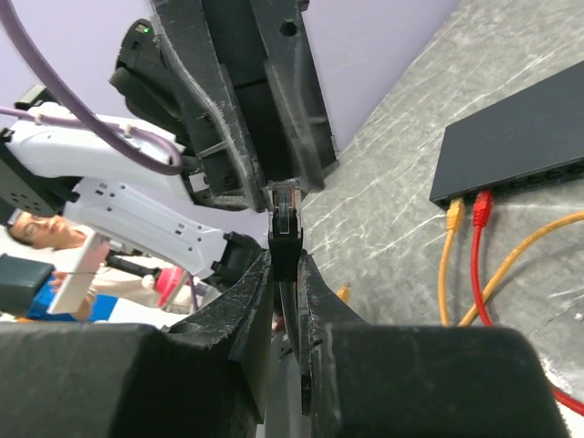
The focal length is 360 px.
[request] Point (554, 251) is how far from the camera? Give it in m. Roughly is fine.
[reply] 0.26 m
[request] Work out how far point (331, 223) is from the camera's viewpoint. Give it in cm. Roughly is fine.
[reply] 60 cm
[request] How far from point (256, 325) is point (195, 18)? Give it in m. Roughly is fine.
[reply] 0.13 m
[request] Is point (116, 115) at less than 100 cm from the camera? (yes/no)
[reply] yes
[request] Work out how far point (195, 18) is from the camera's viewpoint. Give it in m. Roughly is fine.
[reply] 0.15 m
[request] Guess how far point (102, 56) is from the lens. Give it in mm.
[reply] 586 mm
